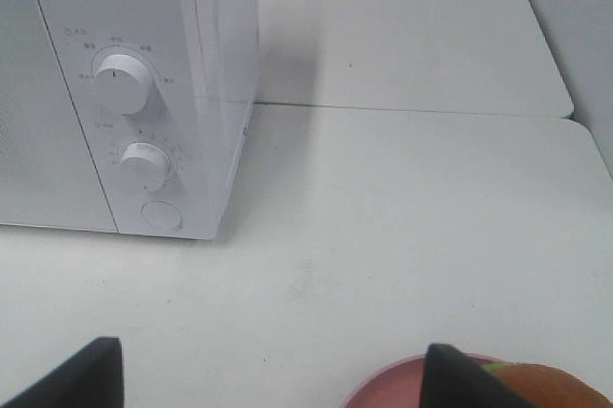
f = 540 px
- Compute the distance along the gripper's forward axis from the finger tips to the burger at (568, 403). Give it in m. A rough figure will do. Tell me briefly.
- Approximately 0.13 meters.
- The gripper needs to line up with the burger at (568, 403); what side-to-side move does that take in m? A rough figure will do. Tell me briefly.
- Should be 0.16 meters to the right.
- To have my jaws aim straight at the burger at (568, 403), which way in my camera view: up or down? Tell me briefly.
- Down, in its own frame.
